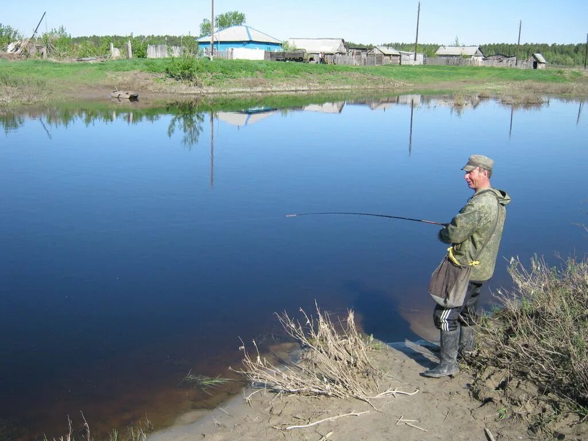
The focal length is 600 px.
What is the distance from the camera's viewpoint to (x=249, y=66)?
45.3 meters

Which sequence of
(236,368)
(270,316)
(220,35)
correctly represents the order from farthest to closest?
(220,35) > (270,316) > (236,368)

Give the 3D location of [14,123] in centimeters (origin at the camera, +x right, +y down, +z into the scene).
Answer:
(-970, -335, 2064)

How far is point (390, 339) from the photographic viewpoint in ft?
20.8

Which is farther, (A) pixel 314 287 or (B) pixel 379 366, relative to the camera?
(A) pixel 314 287

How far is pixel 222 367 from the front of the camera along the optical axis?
5777 millimetres

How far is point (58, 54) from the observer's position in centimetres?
4581

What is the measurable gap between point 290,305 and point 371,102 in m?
30.1

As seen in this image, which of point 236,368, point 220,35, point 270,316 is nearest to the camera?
point 236,368

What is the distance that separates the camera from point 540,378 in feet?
14.6

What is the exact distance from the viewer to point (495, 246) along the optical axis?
4.91 metres

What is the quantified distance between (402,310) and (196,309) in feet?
7.98

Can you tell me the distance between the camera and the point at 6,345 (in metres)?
6.06

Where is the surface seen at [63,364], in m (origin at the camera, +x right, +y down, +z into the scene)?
(-2.24, 1.40, 5.79)

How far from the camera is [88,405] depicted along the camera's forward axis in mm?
5156

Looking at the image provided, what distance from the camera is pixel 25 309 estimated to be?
6.84 metres

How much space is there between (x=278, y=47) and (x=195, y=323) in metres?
69.8

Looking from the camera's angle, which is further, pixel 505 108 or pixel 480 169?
pixel 505 108

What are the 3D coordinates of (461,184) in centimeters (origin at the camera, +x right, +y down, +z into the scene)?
(380, -81, 1348)

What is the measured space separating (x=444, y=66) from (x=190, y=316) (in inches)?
2854

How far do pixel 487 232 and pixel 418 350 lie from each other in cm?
156

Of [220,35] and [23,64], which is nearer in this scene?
[23,64]

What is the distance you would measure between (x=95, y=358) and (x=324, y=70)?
155 feet
